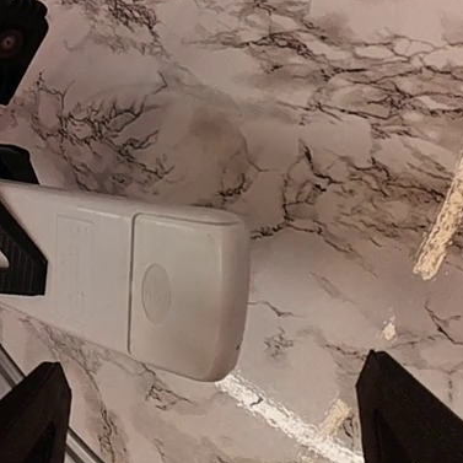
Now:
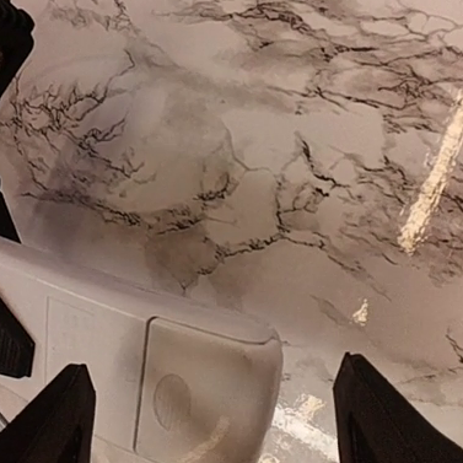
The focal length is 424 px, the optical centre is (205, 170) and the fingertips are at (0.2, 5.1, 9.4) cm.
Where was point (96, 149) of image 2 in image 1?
[133, 155]
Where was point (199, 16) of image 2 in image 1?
[221, 44]
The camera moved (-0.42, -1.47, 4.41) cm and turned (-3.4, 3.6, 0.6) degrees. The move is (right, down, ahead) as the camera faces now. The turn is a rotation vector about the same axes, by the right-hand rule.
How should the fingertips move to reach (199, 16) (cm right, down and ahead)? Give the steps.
In image 1: (221, 44)
Lens distortion: small
With the camera's turn undone = (221, 44) rotated by (3.4, -3.6, -0.6) degrees = (193, 16)
Parallax in x = 193 − 199 = -6 px, too small to triangulate
Depth by eye ≈ 24.0 cm
Right of the camera ≈ -0.3 cm
Down from the camera ≈ -9.1 cm
Offset = (right, down, depth) − fingertips = (-0.3, -9.1, 24.0) − (0.2, 5.1, 9.4) = (-0.5, -14.2, 14.6) cm
If I closed now, would that point be between the fingertips? no
